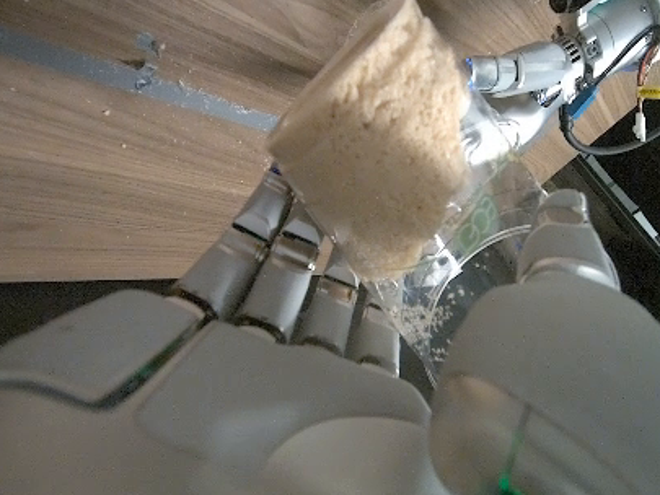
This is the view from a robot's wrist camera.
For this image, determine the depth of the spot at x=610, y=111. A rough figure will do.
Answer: The spot at x=610, y=111 sits about 62 centimetres away.
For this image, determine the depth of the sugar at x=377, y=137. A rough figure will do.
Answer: The sugar at x=377, y=137 sits about 10 centimetres away.
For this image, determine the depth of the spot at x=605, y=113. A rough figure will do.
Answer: The spot at x=605, y=113 sits about 61 centimetres away.
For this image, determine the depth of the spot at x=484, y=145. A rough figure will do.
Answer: The spot at x=484, y=145 sits about 11 centimetres away.
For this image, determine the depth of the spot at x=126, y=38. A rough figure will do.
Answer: The spot at x=126, y=38 sits about 28 centimetres away.
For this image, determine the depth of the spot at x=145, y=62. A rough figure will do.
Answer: The spot at x=145, y=62 sits about 30 centimetres away.
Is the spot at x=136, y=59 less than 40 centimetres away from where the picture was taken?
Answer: yes
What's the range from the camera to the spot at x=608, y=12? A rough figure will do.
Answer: Somewhere near 27 centimetres.
